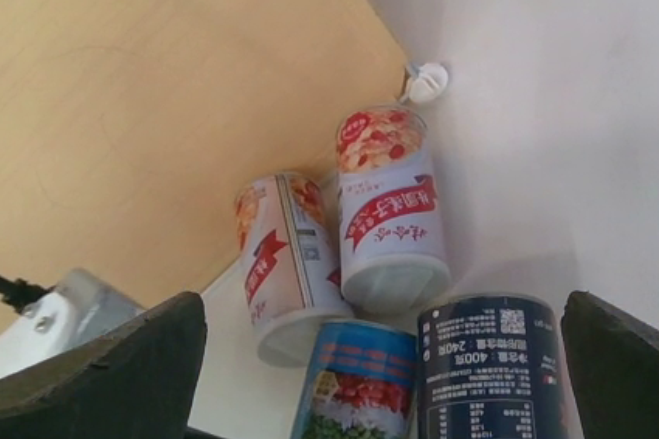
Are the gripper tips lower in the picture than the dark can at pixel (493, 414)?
Nope.
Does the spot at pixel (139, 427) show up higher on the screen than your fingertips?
Nope.
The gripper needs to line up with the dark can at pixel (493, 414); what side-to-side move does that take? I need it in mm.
48 mm to the right.
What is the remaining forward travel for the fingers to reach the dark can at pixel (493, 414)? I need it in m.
0.024 m.
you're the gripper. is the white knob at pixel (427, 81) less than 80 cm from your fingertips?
Yep.
